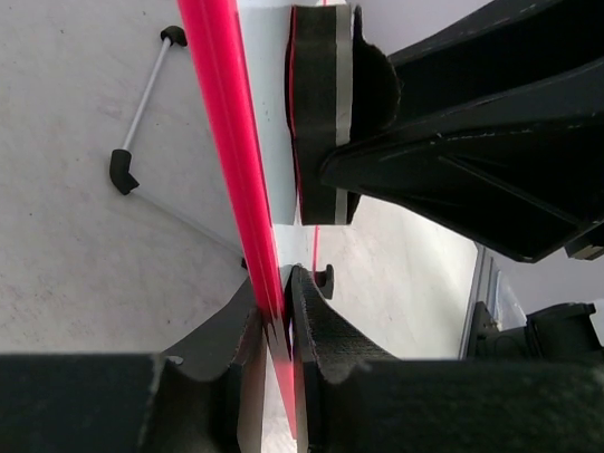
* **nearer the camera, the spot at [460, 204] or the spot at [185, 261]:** the spot at [460, 204]
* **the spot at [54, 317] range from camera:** 7.3 in
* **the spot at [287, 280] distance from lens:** 5.0 in
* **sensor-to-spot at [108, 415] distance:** 1.2 in
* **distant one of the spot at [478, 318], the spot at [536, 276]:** the spot at [536, 276]
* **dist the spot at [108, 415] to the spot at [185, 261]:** 9.0 in
